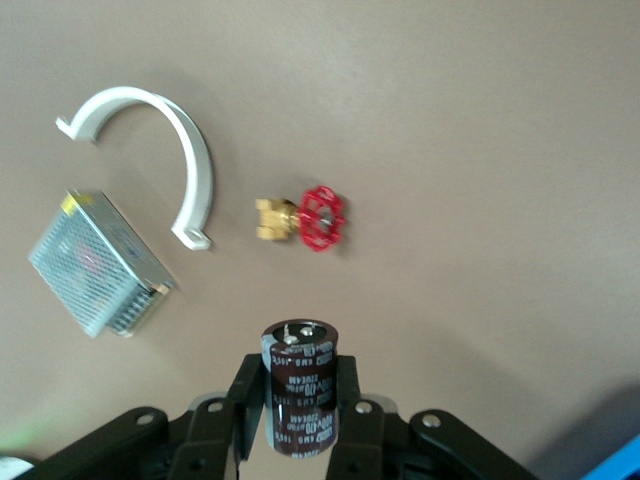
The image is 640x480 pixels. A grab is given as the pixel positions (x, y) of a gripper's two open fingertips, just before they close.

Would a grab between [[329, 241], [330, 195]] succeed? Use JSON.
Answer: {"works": false, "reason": "too_narrow"}

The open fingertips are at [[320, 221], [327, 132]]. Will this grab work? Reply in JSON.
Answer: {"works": false, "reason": "finger_hits_object"}

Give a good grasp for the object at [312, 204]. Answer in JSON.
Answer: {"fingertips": [[322, 260], [324, 174]]}

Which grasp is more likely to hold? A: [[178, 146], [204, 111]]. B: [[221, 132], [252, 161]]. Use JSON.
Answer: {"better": "A", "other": "misses"}

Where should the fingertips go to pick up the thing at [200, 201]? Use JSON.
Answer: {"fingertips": [[169, 125], [184, 97]]}

